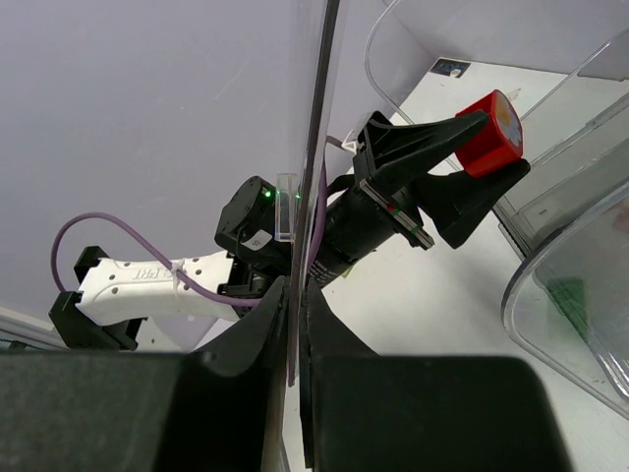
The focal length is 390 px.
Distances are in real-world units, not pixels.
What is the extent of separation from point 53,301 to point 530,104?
3.371 feet

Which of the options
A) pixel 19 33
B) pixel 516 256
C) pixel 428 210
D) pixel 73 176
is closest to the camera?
pixel 428 210

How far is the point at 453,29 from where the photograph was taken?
68.4cm

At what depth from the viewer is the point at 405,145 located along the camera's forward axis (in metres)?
0.292

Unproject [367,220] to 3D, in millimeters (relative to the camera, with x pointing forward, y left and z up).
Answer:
(313, -42, 17)

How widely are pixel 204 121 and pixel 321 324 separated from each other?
78.2 centimetres

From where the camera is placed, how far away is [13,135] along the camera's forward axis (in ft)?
2.320

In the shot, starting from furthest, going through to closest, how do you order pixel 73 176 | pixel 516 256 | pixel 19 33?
1. pixel 73 176
2. pixel 19 33
3. pixel 516 256

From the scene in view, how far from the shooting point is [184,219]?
2.879ft

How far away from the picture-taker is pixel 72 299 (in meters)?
0.420

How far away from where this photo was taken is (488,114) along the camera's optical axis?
250mm

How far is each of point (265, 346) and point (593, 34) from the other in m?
0.579

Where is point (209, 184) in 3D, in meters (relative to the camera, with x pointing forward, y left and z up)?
(0.857, 0.234, 0.128)

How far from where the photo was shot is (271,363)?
83 millimetres

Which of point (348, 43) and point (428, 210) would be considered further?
point (348, 43)

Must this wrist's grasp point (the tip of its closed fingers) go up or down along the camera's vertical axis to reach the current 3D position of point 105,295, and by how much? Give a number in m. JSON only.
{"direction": "down", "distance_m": 0.042}

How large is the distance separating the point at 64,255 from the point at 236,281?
63.3 cm

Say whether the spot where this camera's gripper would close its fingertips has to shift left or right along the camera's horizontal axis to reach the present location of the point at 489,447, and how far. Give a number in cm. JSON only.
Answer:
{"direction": "right", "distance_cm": 2.0}

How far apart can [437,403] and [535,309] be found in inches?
17.83

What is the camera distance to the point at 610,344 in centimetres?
35.4

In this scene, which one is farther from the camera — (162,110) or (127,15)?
(162,110)

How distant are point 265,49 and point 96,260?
53.4 centimetres

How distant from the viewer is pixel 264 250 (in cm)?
33.2

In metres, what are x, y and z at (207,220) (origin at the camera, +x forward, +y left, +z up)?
(0.894, 0.248, 0.049)

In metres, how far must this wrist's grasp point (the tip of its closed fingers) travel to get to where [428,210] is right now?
0.198

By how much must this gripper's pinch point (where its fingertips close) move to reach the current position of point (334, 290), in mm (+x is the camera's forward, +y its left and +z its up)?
(571, -43, -74)

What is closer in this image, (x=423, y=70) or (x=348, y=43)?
(x=348, y=43)
